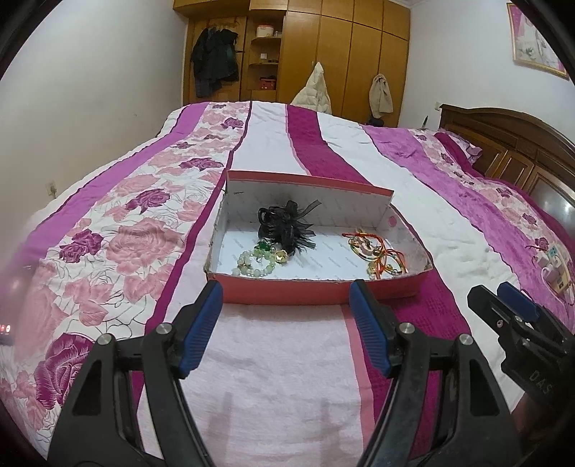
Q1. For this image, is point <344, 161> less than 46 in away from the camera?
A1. Yes

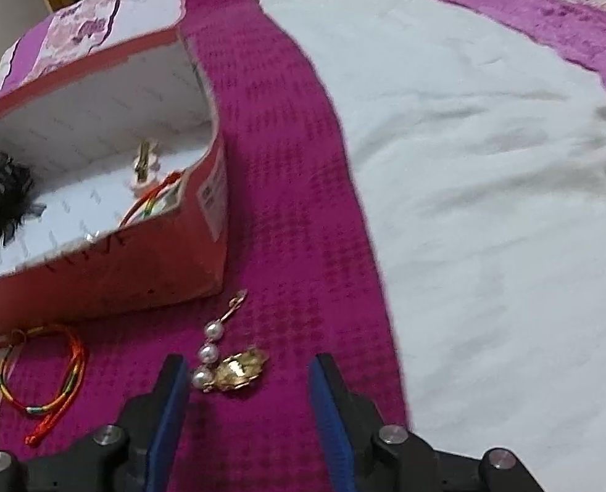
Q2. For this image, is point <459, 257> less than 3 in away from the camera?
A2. No

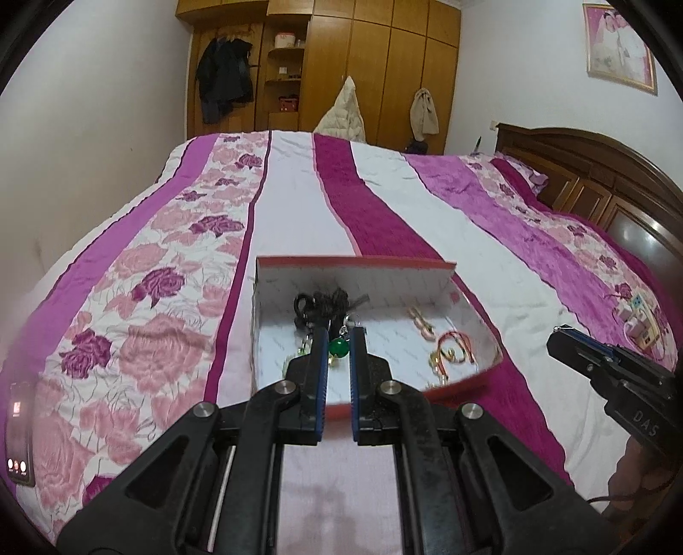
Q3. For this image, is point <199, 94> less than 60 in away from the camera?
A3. No

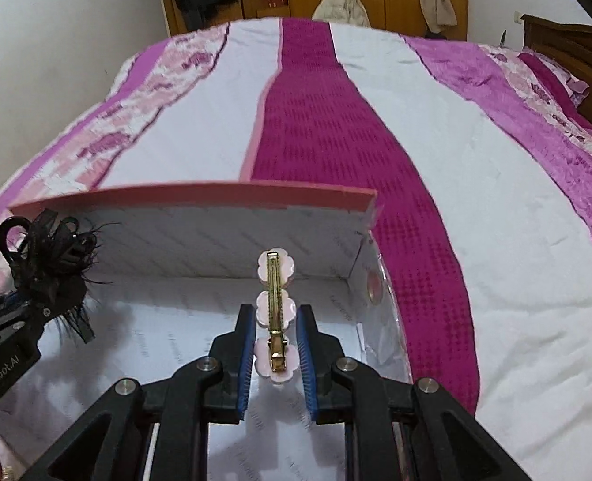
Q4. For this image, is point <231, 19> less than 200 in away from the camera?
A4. Yes

